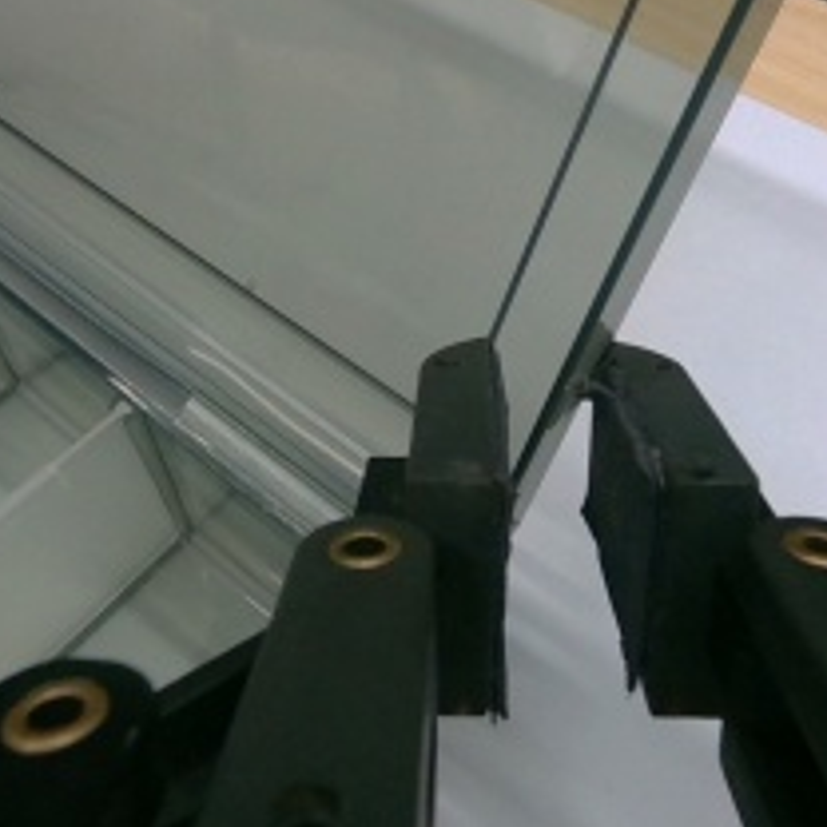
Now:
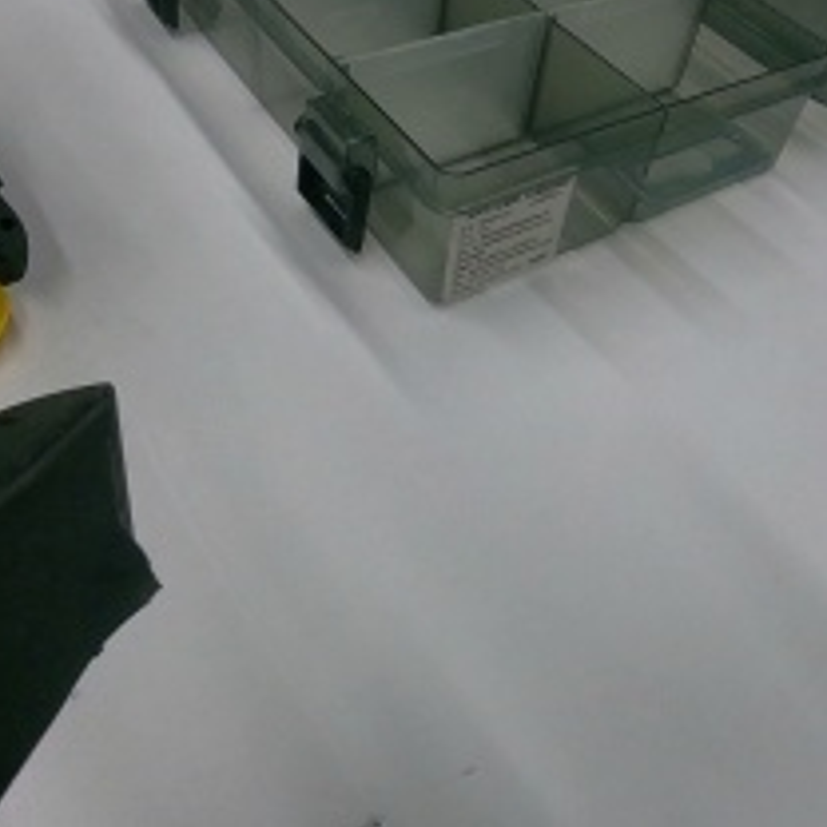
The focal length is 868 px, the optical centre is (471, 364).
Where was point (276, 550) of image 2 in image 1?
out of view
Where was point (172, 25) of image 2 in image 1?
out of view
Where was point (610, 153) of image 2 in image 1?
out of view
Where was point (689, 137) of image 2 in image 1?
out of view
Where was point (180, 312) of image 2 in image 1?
out of view
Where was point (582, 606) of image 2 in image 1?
out of view
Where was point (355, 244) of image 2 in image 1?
out of view
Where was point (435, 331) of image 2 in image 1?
out of view
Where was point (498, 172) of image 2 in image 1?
out of view
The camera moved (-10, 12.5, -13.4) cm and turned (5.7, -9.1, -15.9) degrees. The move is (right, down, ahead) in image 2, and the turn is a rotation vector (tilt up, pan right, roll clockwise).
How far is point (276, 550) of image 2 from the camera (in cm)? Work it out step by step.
Same point in image 1: out of view, so can't triangulate
Depth ≈ 16.9 cm
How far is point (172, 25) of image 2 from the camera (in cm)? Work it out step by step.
Same point in image 1: out of view, so can't triangulate
Depth ≈ 27.4 cm
